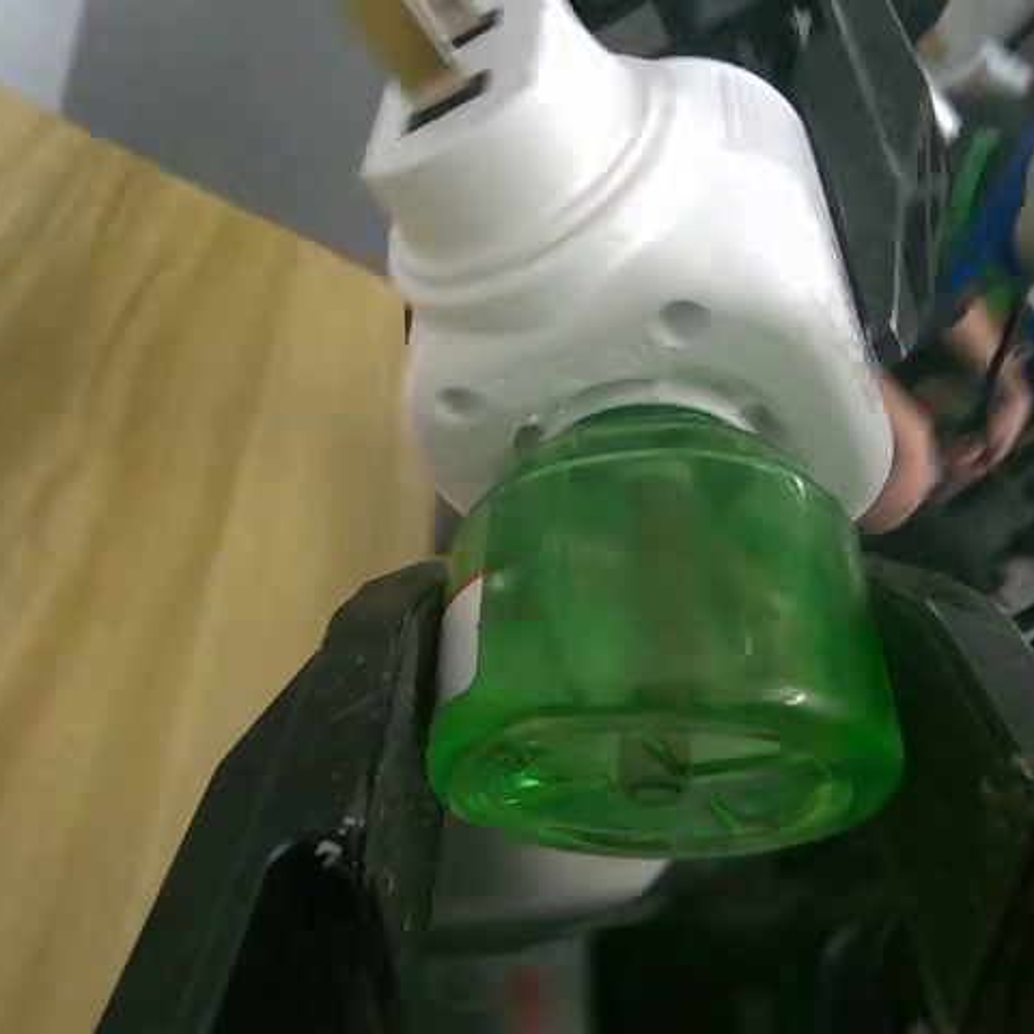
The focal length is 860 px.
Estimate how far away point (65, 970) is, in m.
0.252
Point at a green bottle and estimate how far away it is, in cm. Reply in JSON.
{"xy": [666, 683], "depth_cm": 6.6}
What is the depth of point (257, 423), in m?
0.424
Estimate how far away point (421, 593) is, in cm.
8.0
